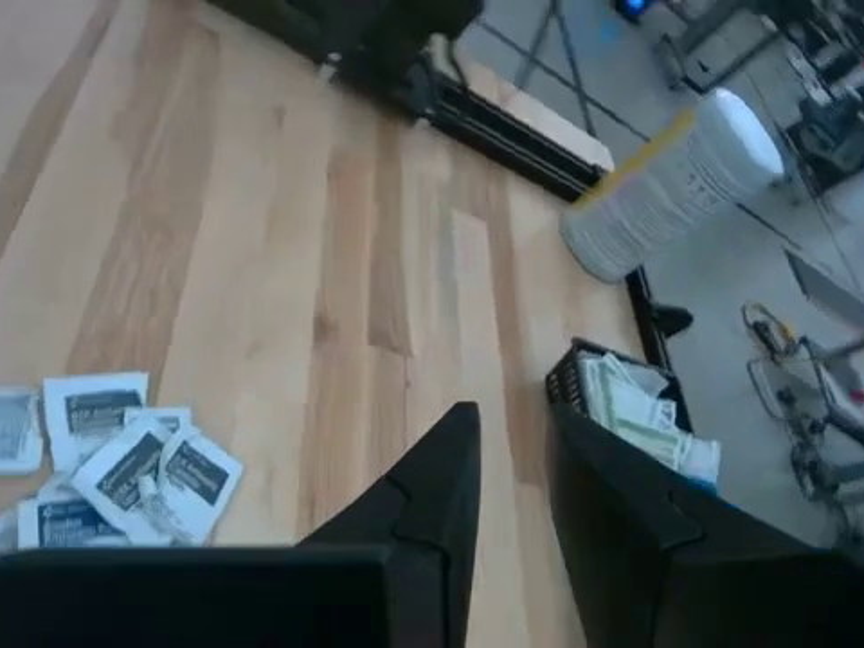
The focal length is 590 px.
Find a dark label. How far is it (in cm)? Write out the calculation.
Position in the image: (191, 468)
Edges: (173, 457), (222, 488)
Size in pixels = √((222 − 173)² + (488 − 457)²) = 58 px
True size ≈ 3.0 cm
Depth = focal length × true size ÷ size in pixels = 590 × 3.0 ÷ 58 = 30.5 cm
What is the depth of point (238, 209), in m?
0.41
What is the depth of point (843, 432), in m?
3.15
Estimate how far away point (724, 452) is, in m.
2.45
